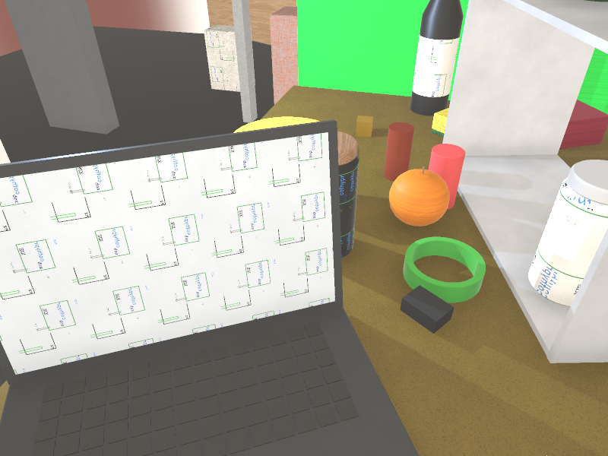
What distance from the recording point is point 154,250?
0.406 m

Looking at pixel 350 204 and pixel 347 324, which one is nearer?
pixel 347 324

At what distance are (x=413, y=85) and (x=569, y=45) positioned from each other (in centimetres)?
31.4

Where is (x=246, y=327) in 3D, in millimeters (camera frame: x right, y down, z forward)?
(-59, 102, 469)

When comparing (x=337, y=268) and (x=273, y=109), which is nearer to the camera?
(x=337, y=268)

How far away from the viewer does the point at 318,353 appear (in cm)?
44.1

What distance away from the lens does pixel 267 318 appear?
1.550 feet

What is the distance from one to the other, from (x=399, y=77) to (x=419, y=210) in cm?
61.1

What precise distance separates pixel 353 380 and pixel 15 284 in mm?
306

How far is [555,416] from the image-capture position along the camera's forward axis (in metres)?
0.400

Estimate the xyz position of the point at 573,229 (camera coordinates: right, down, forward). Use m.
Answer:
(0.263, 0.001, 0.444)

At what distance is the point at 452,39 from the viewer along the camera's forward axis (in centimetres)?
85.7

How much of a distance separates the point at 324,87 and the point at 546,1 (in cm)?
71.5

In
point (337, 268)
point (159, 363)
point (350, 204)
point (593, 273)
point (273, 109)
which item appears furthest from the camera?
point (273, 109)

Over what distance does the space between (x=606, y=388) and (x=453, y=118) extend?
45.9cm

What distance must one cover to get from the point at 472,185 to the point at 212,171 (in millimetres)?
460

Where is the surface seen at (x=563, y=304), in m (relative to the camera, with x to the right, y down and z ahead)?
(0.279, 0.082, 0.488)

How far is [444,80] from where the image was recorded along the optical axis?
0.902m

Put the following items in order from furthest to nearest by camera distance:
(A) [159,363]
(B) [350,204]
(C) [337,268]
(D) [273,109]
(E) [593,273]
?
(D) [273,109] > (B) [350,204] > (C) [337,268] > (A) [159,363] > (E) [593,273]

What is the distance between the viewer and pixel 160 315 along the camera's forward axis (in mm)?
435

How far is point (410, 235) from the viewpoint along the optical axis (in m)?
0.613

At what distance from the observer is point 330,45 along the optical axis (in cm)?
109.6
